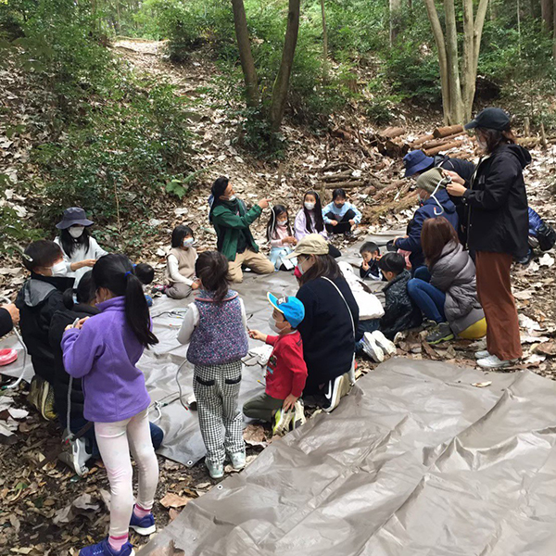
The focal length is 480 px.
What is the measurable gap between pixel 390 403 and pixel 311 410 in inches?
26.7

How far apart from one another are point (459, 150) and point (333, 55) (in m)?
7.40

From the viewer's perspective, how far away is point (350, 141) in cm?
1320

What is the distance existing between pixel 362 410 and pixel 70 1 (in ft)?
37.7

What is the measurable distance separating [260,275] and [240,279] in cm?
44

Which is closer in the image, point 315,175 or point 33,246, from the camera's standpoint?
point 33,246

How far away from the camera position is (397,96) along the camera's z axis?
47.7 feet

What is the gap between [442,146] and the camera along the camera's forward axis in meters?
11.9

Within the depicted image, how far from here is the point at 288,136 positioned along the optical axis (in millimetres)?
12820

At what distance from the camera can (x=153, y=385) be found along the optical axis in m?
4.53

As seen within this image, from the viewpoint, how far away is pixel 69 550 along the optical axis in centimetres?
289

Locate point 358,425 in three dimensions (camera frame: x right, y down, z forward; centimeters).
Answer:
(59, 109, 355)

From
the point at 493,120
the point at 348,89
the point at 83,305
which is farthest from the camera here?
the point at 348,89

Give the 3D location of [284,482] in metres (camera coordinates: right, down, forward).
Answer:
(0.04, 1.29, 3.03)

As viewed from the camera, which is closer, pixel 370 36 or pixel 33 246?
pixel 33 246

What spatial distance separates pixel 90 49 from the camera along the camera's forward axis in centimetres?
1078

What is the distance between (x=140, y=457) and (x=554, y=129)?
44.0ft

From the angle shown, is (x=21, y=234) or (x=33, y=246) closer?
(x=21, y=234)

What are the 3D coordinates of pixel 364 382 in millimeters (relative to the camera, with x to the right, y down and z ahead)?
(758, 912, 4191)

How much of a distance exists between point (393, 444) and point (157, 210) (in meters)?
7.40

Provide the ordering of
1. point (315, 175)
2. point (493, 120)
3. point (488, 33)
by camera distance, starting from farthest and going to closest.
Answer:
point (488, 33)
point (315, 175)
point (493, 120)

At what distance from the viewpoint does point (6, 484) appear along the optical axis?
3539mm

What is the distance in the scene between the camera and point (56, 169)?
28.1 feet
